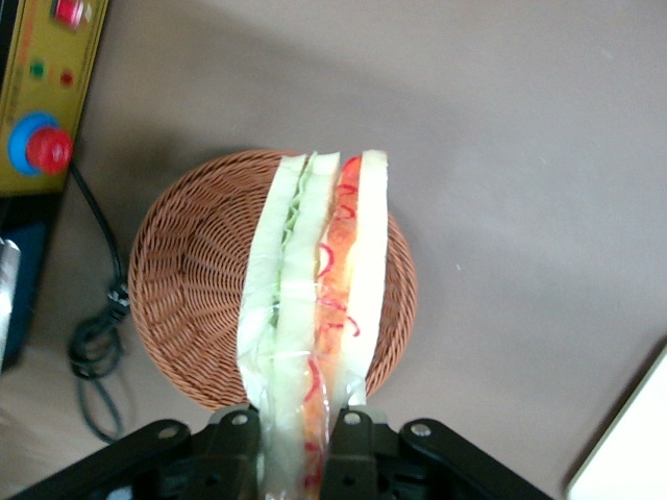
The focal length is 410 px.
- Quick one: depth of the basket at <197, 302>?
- around 45.5 centimetres
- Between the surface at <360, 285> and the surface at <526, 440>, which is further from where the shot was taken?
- the surface at <526, 440>
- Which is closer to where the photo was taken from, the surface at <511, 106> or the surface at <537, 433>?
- the surface at <511, 106>
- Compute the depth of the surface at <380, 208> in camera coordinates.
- around 15.4 centimetres
